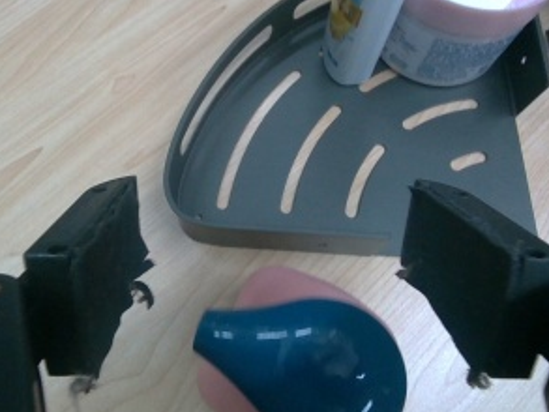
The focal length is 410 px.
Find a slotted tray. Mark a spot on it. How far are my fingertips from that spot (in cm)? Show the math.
Where the fingertips would meet: at (270, 220), depth ≈ 11.4 cm
Slotted tray: at (272, 55), depth ≈ 29.9 cm
Forward = object depth − fingertip depth = 29.9 − 11.4 = 18.5 cm
Right of the fingertips ≈ 1.7 cm
Down from the fingertips ≈ -10.9 cm
Straight-line distance = √(forward² + right² + down²) = √(18.5² + 1.7² + (-10.9)²) = 21.5 cm
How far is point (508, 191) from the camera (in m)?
0.256
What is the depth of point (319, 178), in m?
0.265
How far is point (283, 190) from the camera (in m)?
0.263
